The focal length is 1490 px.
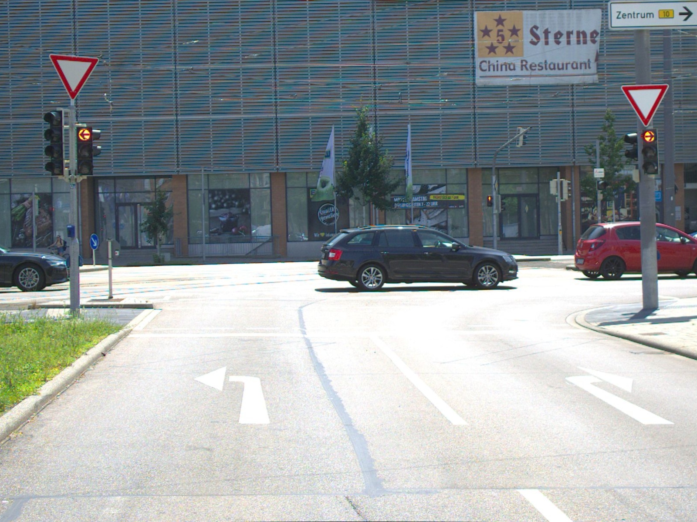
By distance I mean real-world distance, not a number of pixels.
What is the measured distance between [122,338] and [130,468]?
1040 centimetres

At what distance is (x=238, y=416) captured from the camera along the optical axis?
1249cm

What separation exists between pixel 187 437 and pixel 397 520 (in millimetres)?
3391

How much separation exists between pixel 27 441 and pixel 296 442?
6.50ft

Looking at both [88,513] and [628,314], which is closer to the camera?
[88,513]

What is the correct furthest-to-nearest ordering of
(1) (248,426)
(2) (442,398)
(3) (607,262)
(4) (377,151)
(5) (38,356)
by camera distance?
(4) (377,151) > (3) (607,262) > (5) (38,356) > (2) (442,398) > (1) (248,426)

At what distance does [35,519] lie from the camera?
8.08 m

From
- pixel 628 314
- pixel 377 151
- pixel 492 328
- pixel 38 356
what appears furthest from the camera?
pixel 377 151

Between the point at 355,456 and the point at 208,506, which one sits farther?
the point at 355,456

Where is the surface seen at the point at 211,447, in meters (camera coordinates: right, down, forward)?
(-0.98, 1.32, 10.66)

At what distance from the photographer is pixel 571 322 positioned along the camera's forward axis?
2460 cm

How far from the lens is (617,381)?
15411 mm

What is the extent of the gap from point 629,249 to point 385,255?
7.57m

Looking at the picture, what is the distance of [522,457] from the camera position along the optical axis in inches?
408

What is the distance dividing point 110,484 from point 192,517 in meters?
1.16

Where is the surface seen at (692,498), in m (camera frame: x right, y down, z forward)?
(2.03, 1.39, 8.81)

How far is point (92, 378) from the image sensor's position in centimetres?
1546

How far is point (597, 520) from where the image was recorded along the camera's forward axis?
7.97 metres

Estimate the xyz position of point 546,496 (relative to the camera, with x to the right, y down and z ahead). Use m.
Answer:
(1.16, 1.37, 8.74)

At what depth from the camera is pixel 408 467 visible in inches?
393

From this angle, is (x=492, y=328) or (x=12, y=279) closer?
(x=492, y=328)

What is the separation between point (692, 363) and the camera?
1746 cm

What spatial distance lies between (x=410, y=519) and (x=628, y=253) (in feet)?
100
